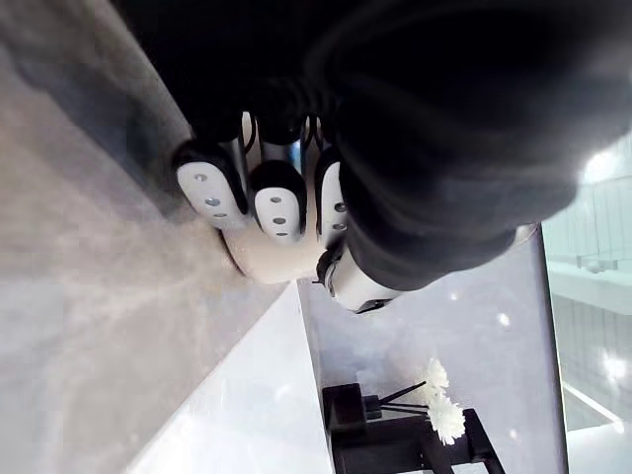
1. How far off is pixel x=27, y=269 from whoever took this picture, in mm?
Around 67mm.
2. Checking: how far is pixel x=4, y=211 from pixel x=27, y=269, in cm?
~1.3cm
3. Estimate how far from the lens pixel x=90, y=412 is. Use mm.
Estimated at 59mm.
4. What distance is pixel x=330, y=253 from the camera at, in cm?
About 12.0cm.
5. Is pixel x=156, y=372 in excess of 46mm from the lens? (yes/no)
Yes
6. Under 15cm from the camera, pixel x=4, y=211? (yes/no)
Yes
